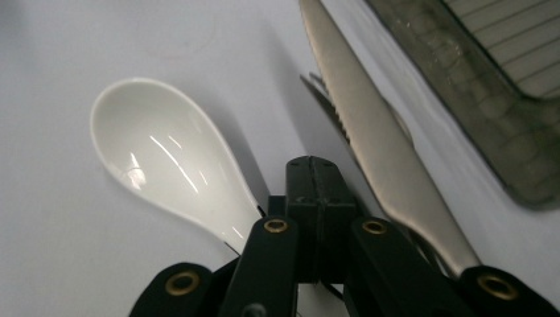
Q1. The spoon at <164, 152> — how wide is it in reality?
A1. Around 4.0 cm, I'd say.

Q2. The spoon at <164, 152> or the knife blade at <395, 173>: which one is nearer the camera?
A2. The knife blade is closer.

